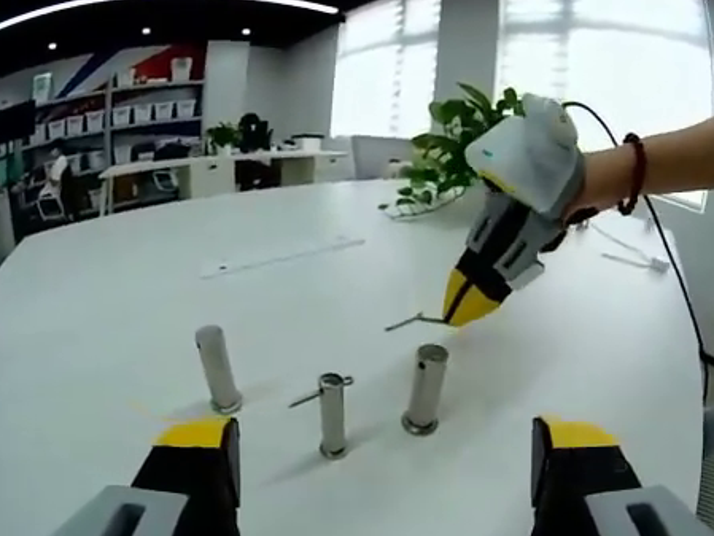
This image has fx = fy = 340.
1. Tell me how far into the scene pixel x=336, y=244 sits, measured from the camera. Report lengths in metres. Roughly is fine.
0.57
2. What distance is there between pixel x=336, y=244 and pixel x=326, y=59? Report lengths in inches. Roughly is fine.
194
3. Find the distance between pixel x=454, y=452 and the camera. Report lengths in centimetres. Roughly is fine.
19
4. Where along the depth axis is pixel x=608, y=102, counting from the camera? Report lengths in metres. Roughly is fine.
1.67
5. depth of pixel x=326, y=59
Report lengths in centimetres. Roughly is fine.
438
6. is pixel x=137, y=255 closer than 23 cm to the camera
no
